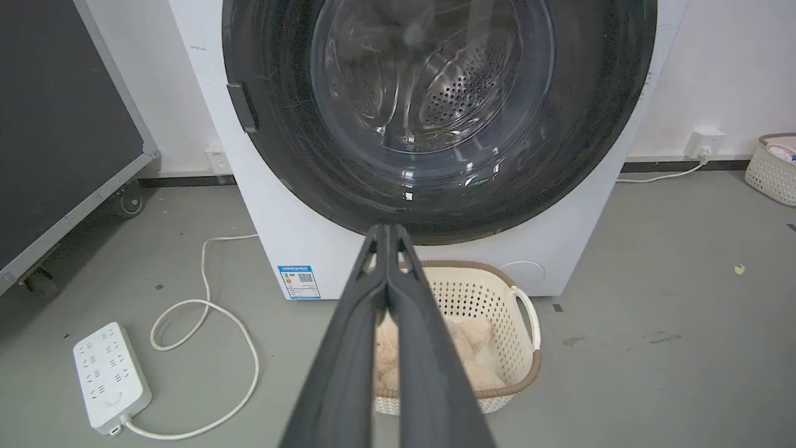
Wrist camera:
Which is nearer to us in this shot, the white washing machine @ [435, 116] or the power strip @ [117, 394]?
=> The white washing machine.
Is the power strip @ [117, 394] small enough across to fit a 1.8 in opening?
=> No.
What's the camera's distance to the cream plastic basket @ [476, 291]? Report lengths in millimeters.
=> 596 mm.
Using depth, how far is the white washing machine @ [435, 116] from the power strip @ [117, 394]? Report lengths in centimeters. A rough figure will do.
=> 76 cm.
